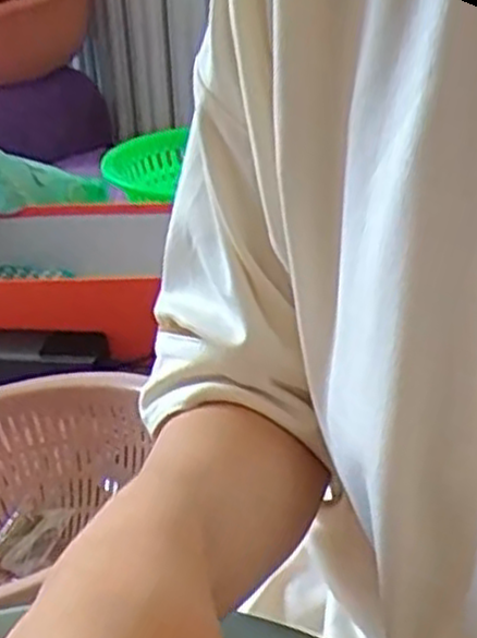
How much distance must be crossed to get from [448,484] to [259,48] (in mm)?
146

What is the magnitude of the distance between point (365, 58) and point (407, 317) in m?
0.073

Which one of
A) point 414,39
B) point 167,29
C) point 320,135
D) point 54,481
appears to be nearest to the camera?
point 414,39

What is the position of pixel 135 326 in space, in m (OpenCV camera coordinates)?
(-0.098, 0.008, 0.785)

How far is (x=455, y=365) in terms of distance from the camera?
232mm

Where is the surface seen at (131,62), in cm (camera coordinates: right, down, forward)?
(-18.5, -43.5, 149.5)

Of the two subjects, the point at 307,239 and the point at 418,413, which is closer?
the point at 418,413

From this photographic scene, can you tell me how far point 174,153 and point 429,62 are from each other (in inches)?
36.63

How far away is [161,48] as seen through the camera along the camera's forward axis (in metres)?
1.440

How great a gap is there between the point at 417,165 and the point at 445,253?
2.5 centimetres

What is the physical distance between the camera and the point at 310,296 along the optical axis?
0.279m

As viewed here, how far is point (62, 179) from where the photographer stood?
0.987 meters

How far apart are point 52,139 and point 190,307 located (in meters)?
1.214

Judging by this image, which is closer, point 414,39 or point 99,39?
point 414,39

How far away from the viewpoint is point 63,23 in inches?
58.07

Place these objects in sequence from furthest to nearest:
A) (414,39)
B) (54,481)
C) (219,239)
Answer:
1. (54,481)
2. (219,239)
3. (414,39)

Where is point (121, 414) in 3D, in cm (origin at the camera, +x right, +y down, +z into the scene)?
(-9.6, 7.9, 66.9)

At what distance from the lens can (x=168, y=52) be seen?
4.706 feet

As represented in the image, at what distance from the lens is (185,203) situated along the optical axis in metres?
0.330

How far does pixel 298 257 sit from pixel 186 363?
0.079 meters

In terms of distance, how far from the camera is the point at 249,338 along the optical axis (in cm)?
30.6

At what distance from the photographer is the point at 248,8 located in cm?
26.7

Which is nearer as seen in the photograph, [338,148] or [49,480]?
[338,148]
